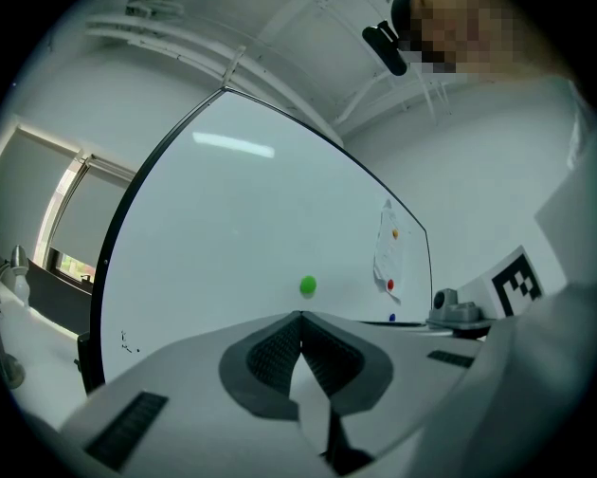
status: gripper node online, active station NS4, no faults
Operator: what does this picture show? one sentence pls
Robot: A fisheye view over a gripper's jaws towards a large whiteboard in a white-walled room.
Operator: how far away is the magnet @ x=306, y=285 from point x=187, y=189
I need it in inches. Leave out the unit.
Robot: 9.3
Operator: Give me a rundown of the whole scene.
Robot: A gripper with dark, textured inner jaws points at a large, mostly blank whiteboard with a few coloured round magnets and a sheet of paper on it. There are windows with shades on the left and a black-and-white square marker on the right. Part of a person with a blurred face shows at the top right, under a white ceiling with exposed pipes.
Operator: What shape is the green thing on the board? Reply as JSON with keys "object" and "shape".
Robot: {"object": "green thing on the board", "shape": "round"}
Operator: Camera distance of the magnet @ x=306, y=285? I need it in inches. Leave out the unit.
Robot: 9.0
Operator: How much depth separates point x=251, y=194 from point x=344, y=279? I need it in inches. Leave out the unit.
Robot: 2.3
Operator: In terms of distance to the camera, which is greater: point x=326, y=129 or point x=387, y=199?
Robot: point x=326, y=129
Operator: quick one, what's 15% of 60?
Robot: It's 9
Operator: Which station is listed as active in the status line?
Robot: The active station is NS4.
